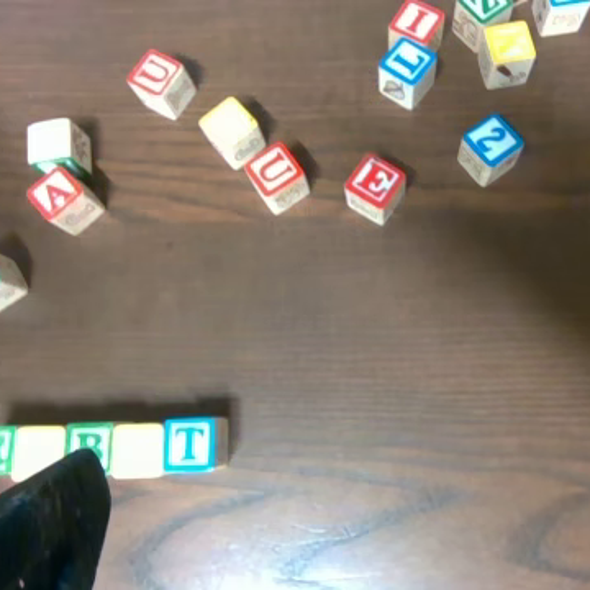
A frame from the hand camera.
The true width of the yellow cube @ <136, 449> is three centimetres.
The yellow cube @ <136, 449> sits thirty-one centimetres from the camera.
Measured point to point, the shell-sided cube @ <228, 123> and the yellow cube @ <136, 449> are twenty-one centimetres apart.
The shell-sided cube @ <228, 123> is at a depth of thirty-six centimetres.
